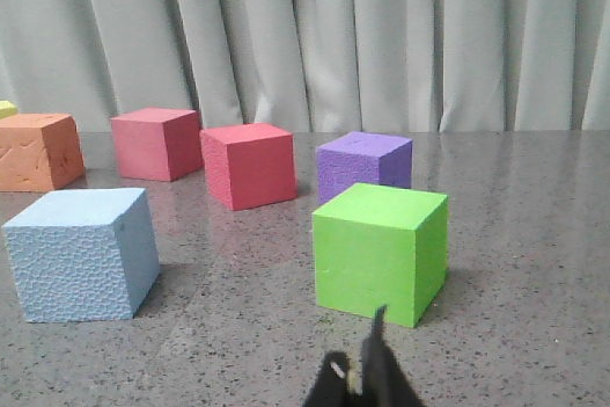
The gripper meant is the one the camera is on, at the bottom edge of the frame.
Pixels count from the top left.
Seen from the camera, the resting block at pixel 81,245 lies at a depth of 12.3 in.
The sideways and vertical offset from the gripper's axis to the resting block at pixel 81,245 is 5.9 in left and 1.7 in down.
